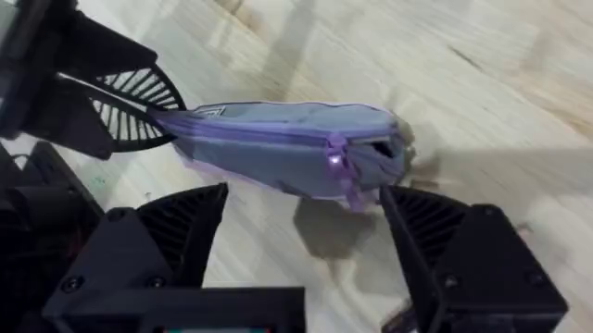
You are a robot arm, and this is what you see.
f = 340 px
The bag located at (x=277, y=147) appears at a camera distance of 22.7 centimetres.
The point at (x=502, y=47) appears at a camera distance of 26.3 centimetres.
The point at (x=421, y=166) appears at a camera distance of 28.5 centimetres.
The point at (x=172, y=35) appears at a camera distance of 38.6 centimetres.
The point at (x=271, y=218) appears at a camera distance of 33.7 centimetres.
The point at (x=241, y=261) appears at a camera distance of 35.1 centimetres.
